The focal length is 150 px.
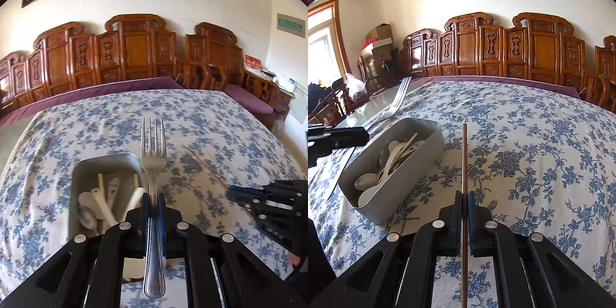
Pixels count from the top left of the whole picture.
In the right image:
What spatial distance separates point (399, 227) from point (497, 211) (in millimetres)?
142

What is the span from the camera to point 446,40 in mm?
1196

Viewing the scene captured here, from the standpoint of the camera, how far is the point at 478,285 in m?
0.113

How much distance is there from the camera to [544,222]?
6.08 inches

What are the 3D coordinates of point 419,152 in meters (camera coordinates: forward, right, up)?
(0.222, -0.067, 0.003)

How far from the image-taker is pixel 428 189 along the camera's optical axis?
8.87 inches

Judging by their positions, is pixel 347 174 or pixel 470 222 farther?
pixel 347 174

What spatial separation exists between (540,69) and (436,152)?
1.161 meters

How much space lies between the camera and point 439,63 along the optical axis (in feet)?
4.489

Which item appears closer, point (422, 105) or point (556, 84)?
point (422, 105)

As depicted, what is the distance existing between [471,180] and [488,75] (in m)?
1.213

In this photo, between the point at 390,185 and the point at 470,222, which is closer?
the point at 470,222

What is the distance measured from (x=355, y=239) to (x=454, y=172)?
215mm

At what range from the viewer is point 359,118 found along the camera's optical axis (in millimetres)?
588

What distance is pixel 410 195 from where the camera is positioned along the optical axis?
0.222 m

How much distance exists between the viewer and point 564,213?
0.510 feet

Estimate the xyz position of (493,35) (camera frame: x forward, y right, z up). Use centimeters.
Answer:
(95.7, 27.4, 105.3)
